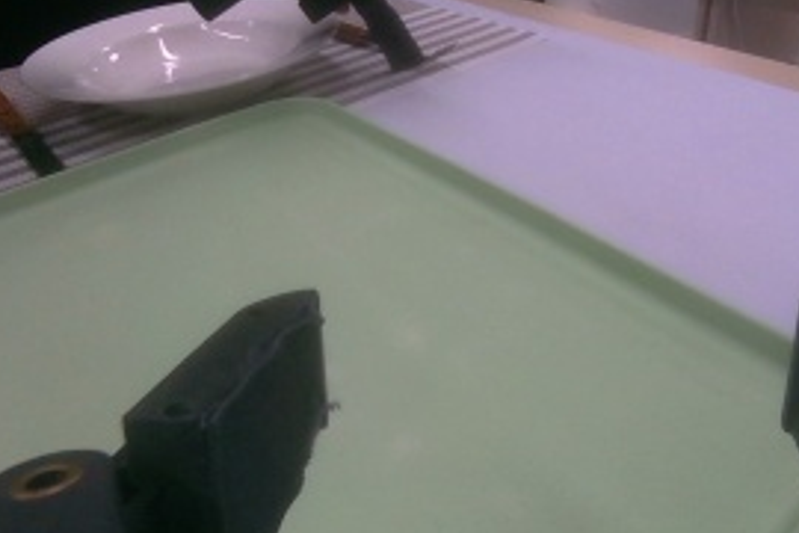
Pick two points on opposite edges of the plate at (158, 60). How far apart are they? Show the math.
True span ≈ 19.4 cm
Opposite edges: (25, 77), (324, 40)
Span in pixels = sqrt((324 - 25)^2 + (77 - 40)^2) = 301 px
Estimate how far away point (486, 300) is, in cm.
27.5
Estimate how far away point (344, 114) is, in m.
0.396
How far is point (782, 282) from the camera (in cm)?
28.0
